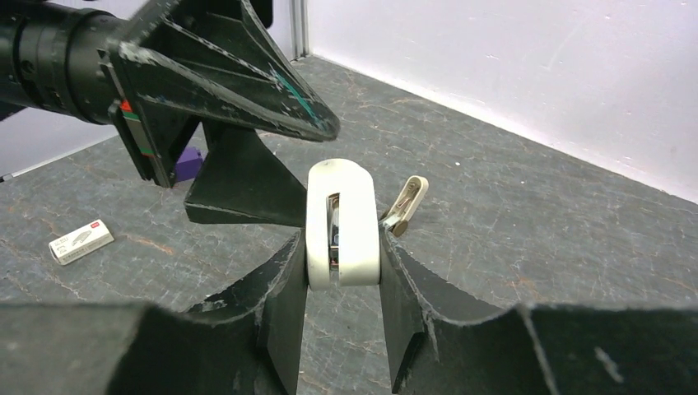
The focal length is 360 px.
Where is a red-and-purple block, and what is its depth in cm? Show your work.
Position in the image: (190, 162)
Edges: (180, 181), (196, 149)
Size in the image = √((196 - 180)² + (181 - 149)²) = 36 px
Physical size ≈ 5.0 cm
Distance = focal length × physical size / size in the image = 360 × 5.0 / 36 = 50.0 cm
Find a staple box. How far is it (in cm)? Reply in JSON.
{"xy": [88, 238], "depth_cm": 40.6}
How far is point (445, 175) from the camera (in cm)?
53.3
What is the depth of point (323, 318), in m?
0.360
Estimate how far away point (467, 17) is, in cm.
61.3
